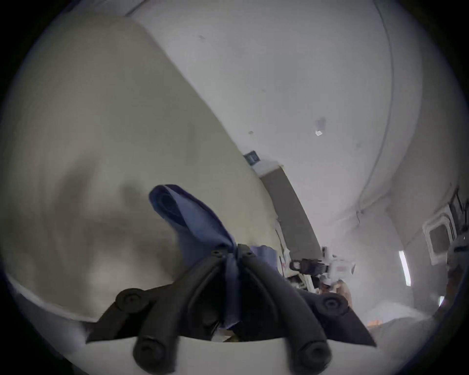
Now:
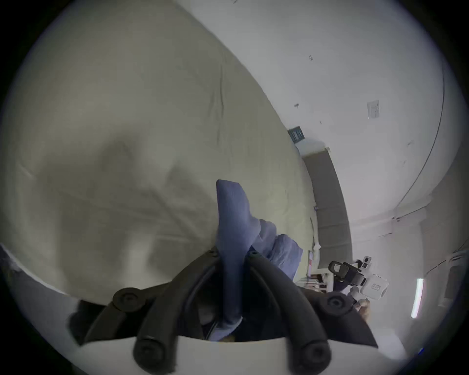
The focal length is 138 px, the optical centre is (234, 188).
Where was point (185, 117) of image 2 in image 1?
[172, 162]
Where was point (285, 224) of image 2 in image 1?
[253, 236]
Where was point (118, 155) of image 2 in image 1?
[137, 196]
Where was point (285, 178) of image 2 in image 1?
[247, 199]
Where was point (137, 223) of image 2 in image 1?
[158, 243]
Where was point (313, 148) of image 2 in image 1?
[268, 168]
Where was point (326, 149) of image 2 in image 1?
[280, 167]
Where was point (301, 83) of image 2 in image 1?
[254, 111]
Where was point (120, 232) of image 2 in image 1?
[148, 250]
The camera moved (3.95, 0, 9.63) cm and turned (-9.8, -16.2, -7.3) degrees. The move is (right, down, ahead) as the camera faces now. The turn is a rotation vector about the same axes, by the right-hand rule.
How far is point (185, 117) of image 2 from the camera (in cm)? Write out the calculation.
Same point in image 1: (172, 162)
Lens distortion: too large to triangulate
Estimated depth ≈ 21.1 cm
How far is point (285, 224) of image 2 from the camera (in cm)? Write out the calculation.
Same point in image 1: (253, 236)
Lens distortion: small
Without the rotation = (253, 236) rotated by (9.8, 16.2, 7.3) degrees = (288, 218)
Parallax in y = 218 - 224 = -6 px, too small to triangulate
Estimated depth ≈ 47.4 cm
